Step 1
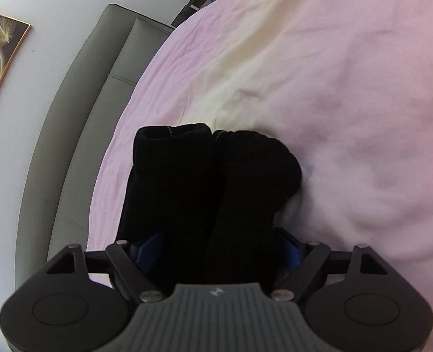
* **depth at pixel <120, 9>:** 741 mm
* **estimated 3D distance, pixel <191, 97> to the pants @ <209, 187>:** 217 mm
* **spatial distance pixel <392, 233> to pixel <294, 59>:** 141 mm
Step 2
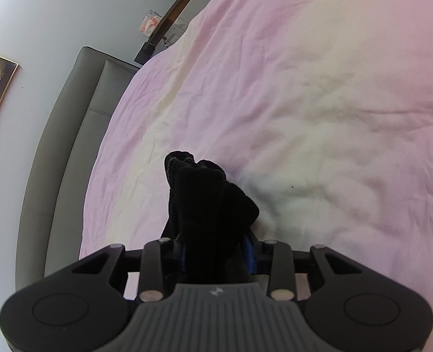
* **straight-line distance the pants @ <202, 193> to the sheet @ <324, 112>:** 110 mm
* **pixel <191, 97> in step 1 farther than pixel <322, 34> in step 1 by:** 178 mm
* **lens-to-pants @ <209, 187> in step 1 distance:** 125 mm
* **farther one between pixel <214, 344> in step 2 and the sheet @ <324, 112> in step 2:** The sheet @ <324, 112> in step 2
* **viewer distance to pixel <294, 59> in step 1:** 148 mm
